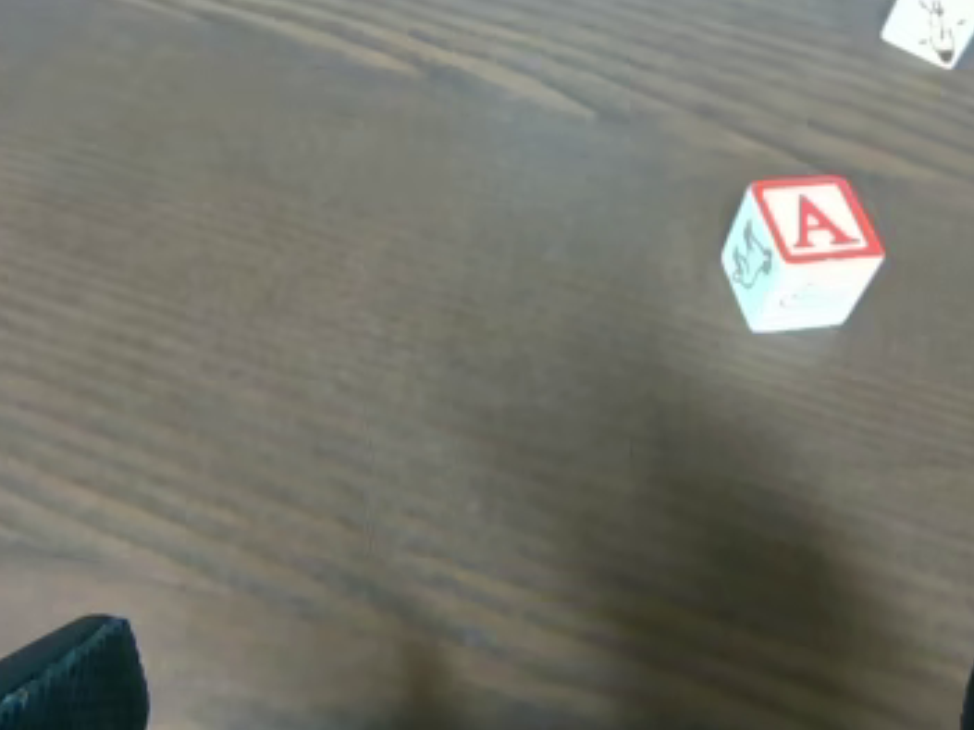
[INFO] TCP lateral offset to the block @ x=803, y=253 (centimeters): 6.6 right
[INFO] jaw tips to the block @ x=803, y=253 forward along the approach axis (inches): 5.8
